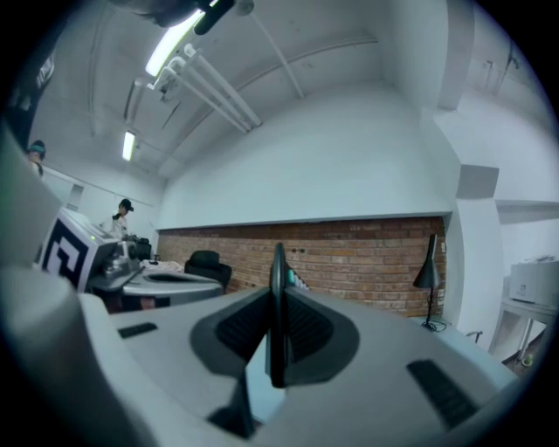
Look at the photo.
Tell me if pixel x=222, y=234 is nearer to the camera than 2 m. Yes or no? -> Yes.
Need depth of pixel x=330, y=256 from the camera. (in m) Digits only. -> 0.86
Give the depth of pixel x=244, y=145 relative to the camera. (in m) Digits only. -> 1.50
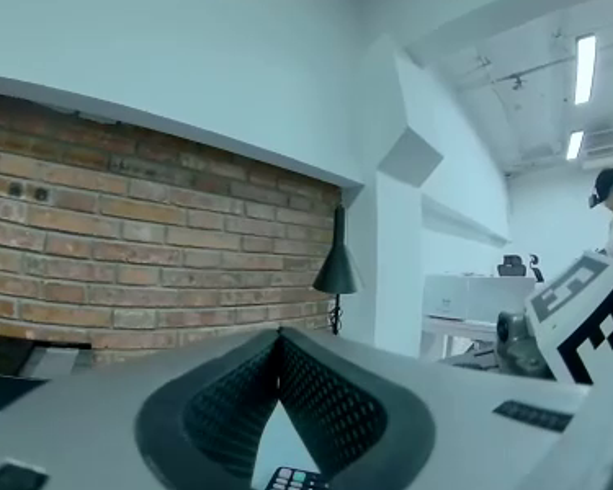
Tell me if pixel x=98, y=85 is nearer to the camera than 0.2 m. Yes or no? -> No.
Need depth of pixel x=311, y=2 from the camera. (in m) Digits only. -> 0.81
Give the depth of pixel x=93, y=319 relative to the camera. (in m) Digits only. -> 0.47
